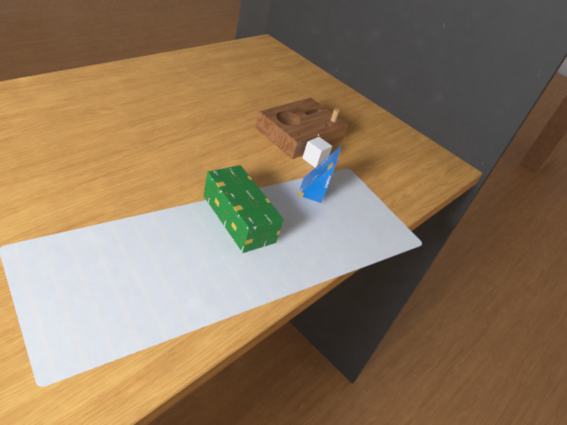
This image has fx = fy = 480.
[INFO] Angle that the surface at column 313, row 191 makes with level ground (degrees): 90
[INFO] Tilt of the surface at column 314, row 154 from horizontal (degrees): 90
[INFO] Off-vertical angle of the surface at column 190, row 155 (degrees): 90
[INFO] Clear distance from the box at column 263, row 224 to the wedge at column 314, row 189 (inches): 4
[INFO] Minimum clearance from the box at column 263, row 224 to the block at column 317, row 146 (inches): 7
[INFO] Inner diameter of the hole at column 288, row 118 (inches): 2
